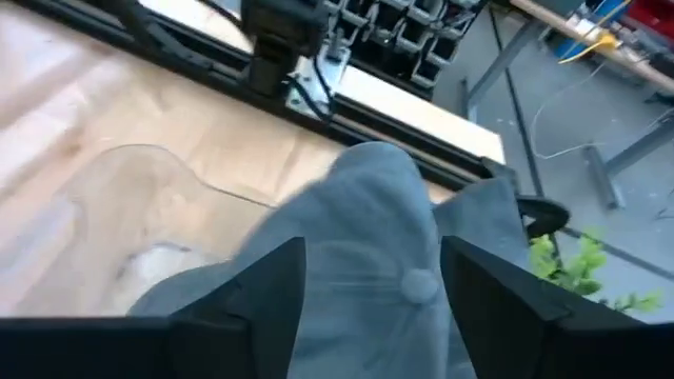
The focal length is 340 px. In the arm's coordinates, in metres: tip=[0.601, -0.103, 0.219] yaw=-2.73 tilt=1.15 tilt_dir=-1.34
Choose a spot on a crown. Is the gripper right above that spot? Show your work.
Crown: at (371, 258)
Where the gripper would land: below the picture
Gap right in the picture ≈ 0.032 m
Gap up in the picture ≈ 0.040 m
Picture right, in the arm's axes = (cos(yaw), sin(yaw)) = (cos(-2.73), sin(-2.73)) = (-0.916, -0.400)
Picture up, in the arm's axes = (-sin(yaw), cos(yaw)) = (0.400, -0.916)
Move = gap right × picture right + gap up × picture up = 0.032 × (-0.916, -0.400) + 0.040 × (0.400, -0.916) = (-0.013, -0.049) m
New position = tip + move = (0.601, -0.103) + (-0.013, -0.049) = (0.588, -0.152) m
Distance to move = √((-0.013)² + (-0.049)²) = 0.051 m
Lined up (within 0.02 m)? 0.051 ≥ 0.02, so no
